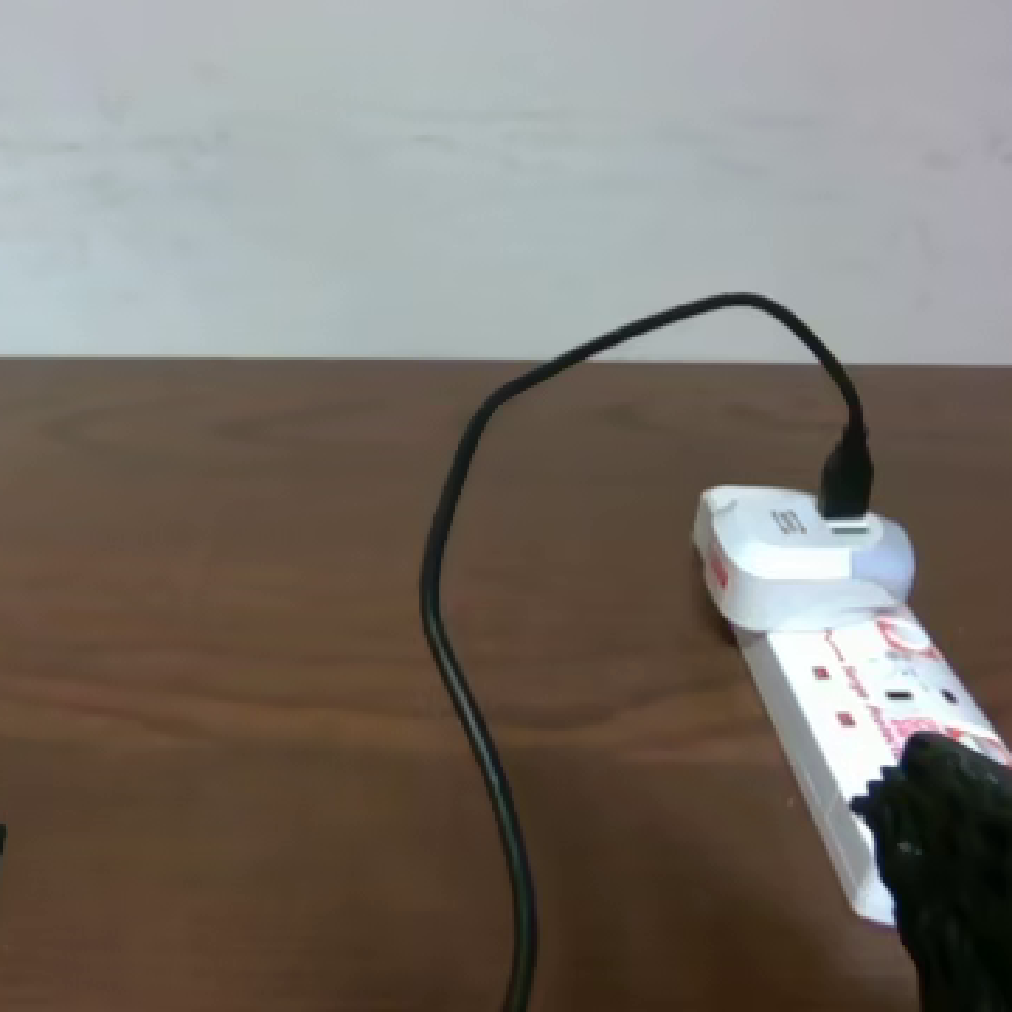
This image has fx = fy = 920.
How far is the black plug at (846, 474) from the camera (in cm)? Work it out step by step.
True size ~ 3.5 cm
Edge pixels: (846, 425), (846, 518)
Apparent size = 518 - 425 = 93 px
Distance = focal length * true size / apparent size = 920 * 3.5 / 93 = 34.6 cm
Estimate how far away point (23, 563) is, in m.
0.422
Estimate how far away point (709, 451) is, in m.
0.498
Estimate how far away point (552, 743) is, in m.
0.321
